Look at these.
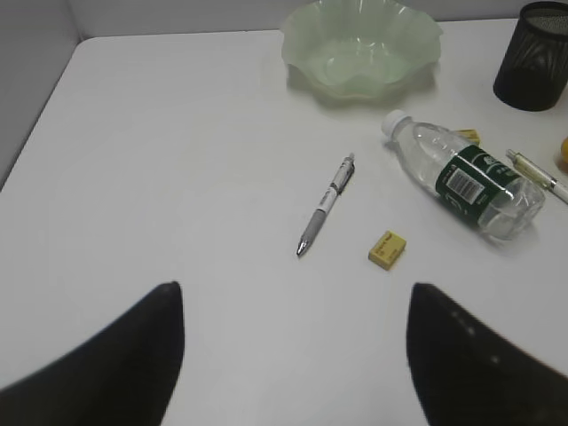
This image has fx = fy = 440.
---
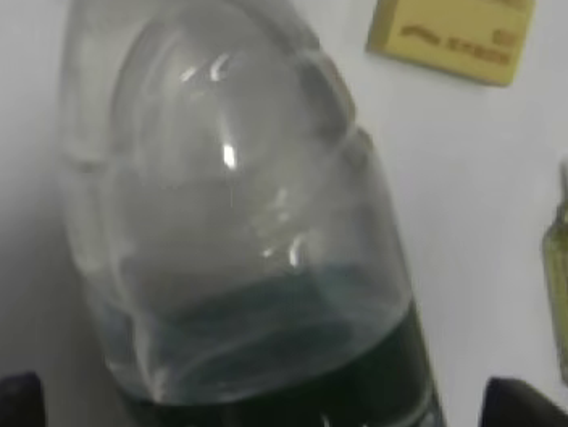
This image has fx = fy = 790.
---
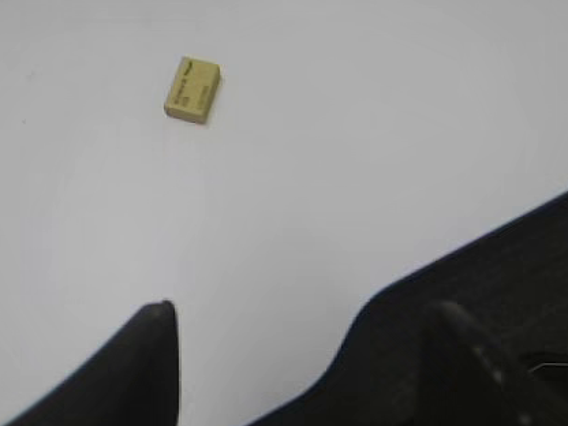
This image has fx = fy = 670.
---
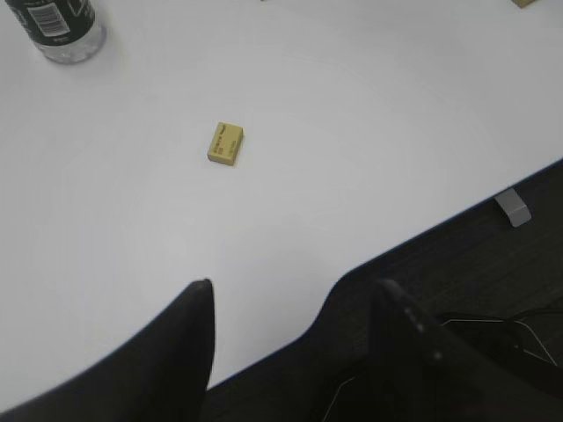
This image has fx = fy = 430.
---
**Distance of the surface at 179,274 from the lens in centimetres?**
Depth: 32.0 centimeters.

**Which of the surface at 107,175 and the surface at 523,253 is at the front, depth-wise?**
Closer: the surface at 107,175

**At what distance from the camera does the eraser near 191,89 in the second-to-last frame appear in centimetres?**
34.8 centimeters, roughly.

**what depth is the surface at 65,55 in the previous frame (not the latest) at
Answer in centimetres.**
36.5 centimeters, roughly.

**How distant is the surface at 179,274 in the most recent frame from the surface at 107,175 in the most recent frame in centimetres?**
Around 10.3 centimeters.

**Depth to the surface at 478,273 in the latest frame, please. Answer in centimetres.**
The depth is 100.3 centimeters.

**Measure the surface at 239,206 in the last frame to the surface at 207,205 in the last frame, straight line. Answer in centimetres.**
approx 2.6 centimeters

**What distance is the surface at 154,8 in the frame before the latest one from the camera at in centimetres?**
Approximately 37.7 centimeters.

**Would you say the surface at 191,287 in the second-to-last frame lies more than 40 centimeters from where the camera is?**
no

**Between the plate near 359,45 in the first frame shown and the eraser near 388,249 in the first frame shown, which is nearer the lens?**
The eraser is nearer the lens.

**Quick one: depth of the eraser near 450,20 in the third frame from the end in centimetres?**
16.6 centimeters.

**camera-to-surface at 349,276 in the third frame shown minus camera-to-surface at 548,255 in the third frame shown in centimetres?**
My estimate is -70.5 centimeters.

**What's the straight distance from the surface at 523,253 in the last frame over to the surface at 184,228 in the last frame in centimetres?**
They're about 95.0 centimeters apart.

